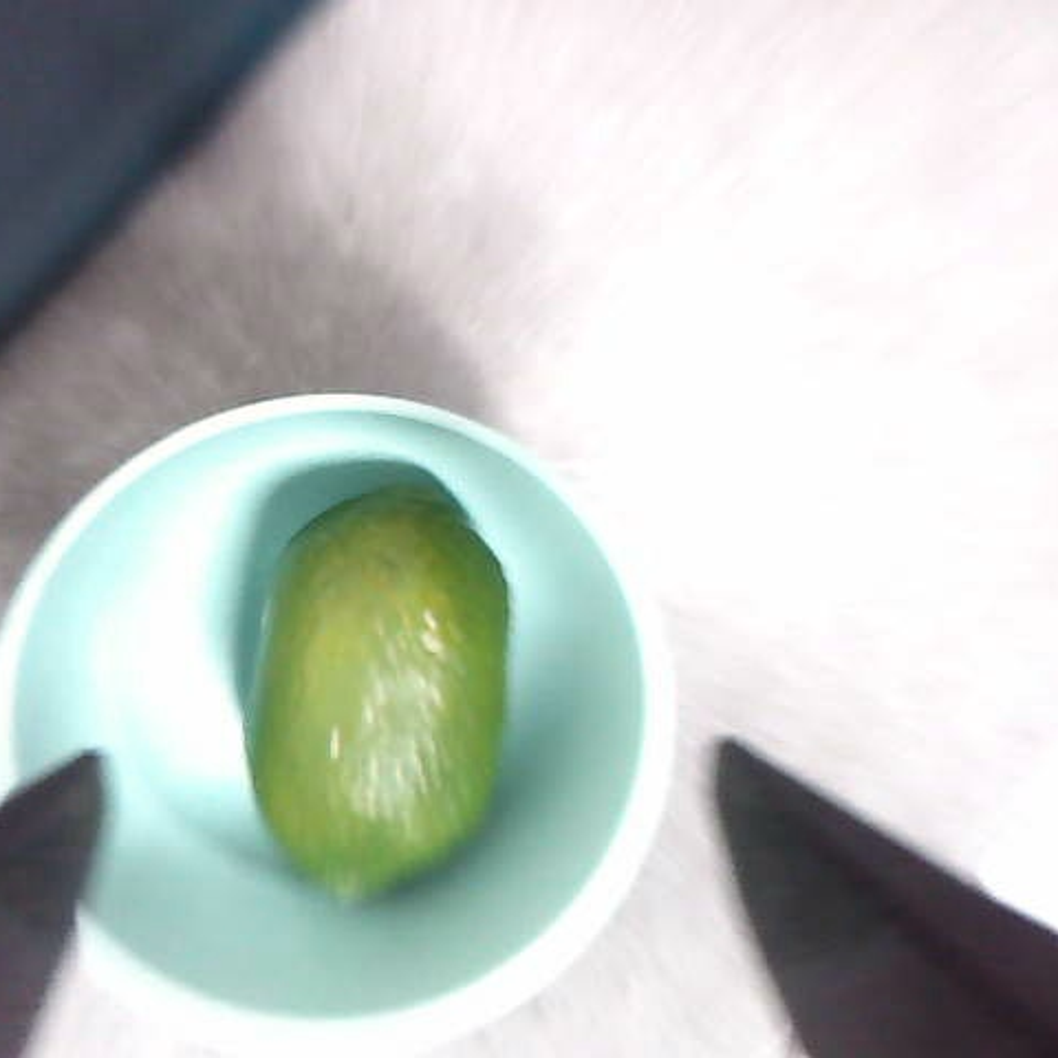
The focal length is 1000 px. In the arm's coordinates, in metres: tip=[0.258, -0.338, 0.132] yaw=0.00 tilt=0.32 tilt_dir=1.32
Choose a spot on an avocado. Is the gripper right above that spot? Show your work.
Avocado: pixel (384, 638)
Spot straight below the gripper: (391, 672)
Offset right in the picture ~ -0.001 m
Offset up in the picture ~ 0.006 m
Picture right, in the arm's axes = (cos(yaw), sin(yaw)) = (cos(0.00), sin(0.00)) = (1.000, 0.000)
Picture up, in the arm's axes = (-sin(yaw), cos(yaw)) = (0.000, 1.000)
Move = offset right * picture right + offset up * picture up = -0.001 * (1.000, 0.000) + 0.006 * (0.000, 1.000) = (-0.001, 0.006) m
New position = tip + move = (0.258, -0.338) + (-0.001, 0.006) = (0.257, -0.332) m
Length of the move = sqrt((-0.001)**2 + 0.006**2) = 0.006 m
Lined up (within 0.02 m)? 0.006 < 0.02, so yes
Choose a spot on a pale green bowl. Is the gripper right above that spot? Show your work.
Pale green bowl: pixel (124, 649)
Spot straight below the gripper: (391, 672)
Offset right in the picture ~ -0.059 m
Offset up in the picture ~ -0.003 m
Picture right, in the arm's axes = (cos(yaw), sin(yaw)) = (cos(0.00), sin(0.00)) = (1.000, 0.000)
Picture up, in the arm's axes = (-sin(yaw), cos(yaw)) = (0.000, 1.000)
Move = offset right * picture right + offset up * picture up = -0.059 * (1.000, 0.000) + (-0.003) * (0.000, 1.000) = (-0.059, -0.003) m
New position = tip + move = (0.258, -0.338) + (-0.059, -0.003) = (0.199, -0.341) m
Length of the move = sqrt((-0.059)**2 + (-0.003)**2) = 0.059 m
Lined up (within 0.02 m)? 0.059 >= 0.02, so no
